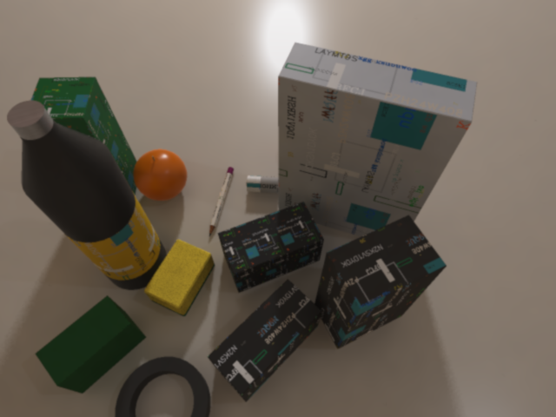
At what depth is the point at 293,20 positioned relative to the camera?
898 millimetres

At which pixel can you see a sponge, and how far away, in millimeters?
(180,277), 557 millimeters

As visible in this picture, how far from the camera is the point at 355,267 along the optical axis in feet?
1.360

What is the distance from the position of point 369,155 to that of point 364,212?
0.121 meters

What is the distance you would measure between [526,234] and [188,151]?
560 mm

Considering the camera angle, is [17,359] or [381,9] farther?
[381,9]

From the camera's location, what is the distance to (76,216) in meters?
0.409

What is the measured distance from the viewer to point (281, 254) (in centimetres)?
53.9

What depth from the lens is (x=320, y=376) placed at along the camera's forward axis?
531 mm

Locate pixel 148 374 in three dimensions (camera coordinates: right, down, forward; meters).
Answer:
(-0.159, 0.205, 0.510)

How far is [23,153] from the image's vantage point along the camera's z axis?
36.9 cm

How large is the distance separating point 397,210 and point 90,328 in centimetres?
40.8

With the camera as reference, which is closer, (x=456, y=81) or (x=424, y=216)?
(x=456, y=81)

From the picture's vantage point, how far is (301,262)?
58.9 cm

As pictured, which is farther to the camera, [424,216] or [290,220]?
[424,216]

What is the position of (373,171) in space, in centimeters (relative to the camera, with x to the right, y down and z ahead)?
(11.4, -4.4, 49.2)

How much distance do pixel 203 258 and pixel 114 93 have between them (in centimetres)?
41.8

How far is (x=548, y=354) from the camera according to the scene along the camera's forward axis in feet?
1.783

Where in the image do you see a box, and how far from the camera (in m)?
[271, 246], 0.545 m
